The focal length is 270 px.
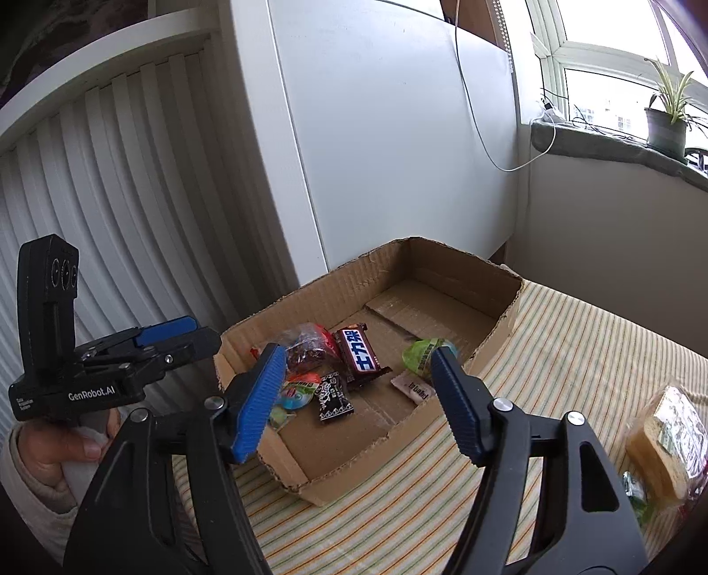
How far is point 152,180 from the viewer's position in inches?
9.64

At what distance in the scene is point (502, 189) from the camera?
21.38 inches

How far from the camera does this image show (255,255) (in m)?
0.362

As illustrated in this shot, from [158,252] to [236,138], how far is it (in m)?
0.179

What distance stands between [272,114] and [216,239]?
0.196m

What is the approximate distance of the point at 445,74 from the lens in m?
0.312

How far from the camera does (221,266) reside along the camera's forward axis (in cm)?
34.3

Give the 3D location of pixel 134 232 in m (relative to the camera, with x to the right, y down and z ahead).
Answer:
(-0.272, -0.058, 0.251)

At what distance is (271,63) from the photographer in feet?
0.554

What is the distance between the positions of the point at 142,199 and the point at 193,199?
0.228 ft

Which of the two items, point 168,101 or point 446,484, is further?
point 168,101

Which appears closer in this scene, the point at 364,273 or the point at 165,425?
the point at 165,425

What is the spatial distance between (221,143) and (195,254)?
0.147 meters

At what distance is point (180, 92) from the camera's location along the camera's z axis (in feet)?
0.719

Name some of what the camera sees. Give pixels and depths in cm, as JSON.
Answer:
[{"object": "round lidded cup", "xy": [297, 394], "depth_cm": 20.4}, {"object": "beige sachet", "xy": [414, 387], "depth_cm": 21.6}]

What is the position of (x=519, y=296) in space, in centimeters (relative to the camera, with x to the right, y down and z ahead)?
(13.9, 1.4, 20.2)

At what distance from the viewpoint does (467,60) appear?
0.333m

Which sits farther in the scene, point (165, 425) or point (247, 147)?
point (247, 147)
